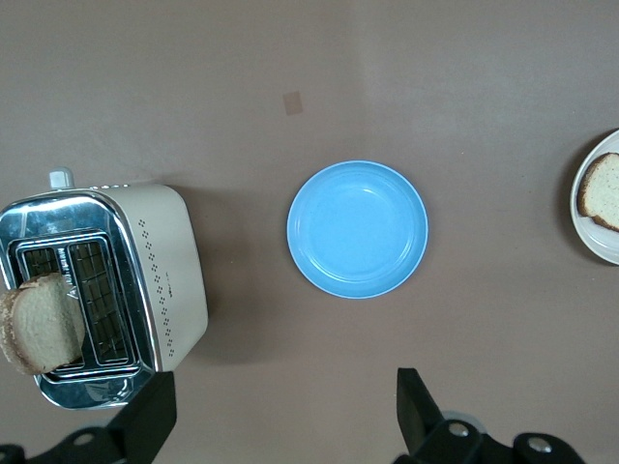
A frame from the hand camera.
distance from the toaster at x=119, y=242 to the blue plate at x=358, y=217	31 centimetres
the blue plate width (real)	20 centimetres
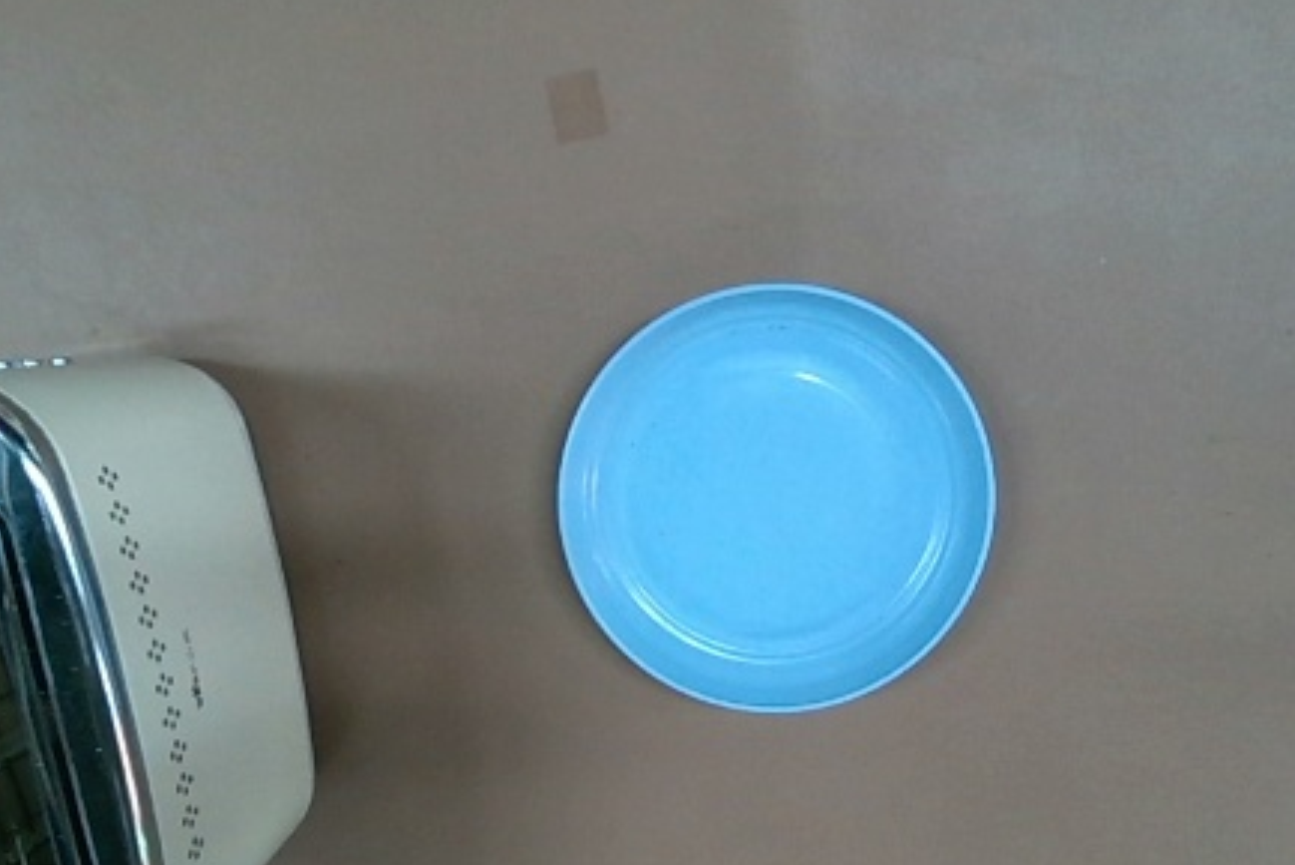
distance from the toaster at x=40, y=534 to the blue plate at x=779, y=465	31 centimetres
